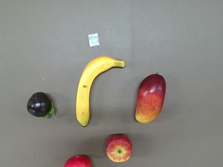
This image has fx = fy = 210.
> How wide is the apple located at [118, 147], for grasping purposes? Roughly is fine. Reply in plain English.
About 0.06 meters across.
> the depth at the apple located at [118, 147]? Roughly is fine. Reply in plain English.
The apple located at [118, 147] sits about 0.50 meters away.
